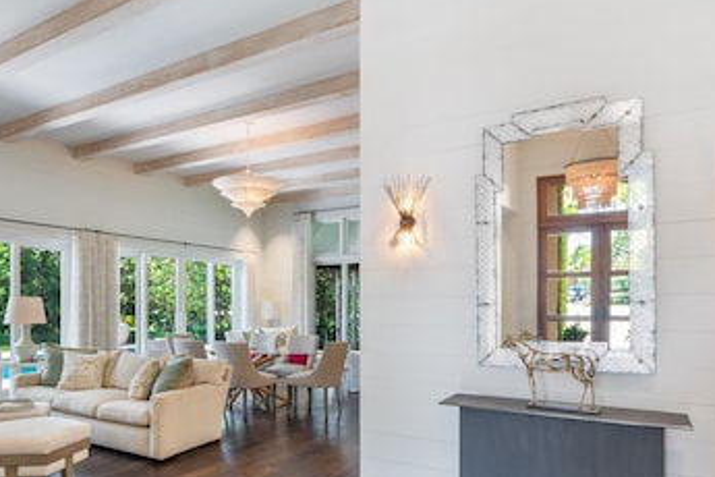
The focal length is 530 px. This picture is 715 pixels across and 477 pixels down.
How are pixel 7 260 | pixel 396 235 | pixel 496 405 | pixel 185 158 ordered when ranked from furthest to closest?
pixel 185 158, pixel 7 260, pixel 396 235, pixel 496 405

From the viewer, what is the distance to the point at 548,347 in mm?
2953

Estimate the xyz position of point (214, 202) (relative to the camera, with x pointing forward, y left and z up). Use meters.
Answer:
(9.47, 2.61, 0.62)

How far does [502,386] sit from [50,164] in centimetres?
651

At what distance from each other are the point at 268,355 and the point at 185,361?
8.54ft

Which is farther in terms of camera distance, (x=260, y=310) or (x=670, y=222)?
(x=260, y=310)

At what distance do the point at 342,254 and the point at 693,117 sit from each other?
717 centimetres

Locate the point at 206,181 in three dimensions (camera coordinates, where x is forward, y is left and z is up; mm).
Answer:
(8911, 2587, 932)

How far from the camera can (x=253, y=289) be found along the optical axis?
1013 cm

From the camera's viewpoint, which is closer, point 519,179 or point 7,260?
point 519,179

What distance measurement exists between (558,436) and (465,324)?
0.79m

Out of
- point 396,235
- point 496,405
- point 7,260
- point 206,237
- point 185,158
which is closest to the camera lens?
point 496,405

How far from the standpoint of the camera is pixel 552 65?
10.3ft

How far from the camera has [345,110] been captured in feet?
20.4

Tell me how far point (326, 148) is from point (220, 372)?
366 cm

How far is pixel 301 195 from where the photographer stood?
9.92 meters

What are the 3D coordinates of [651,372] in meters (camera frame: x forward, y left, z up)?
(2.74, -1.42, -0.67)

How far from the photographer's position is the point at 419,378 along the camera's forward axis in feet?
10.6

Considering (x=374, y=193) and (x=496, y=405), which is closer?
(x=496, y=405)

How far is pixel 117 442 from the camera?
4.33 metres

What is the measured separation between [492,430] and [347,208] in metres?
7.05

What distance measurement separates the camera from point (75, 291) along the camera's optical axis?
6.93 m

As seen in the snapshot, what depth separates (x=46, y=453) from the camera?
3.14 m
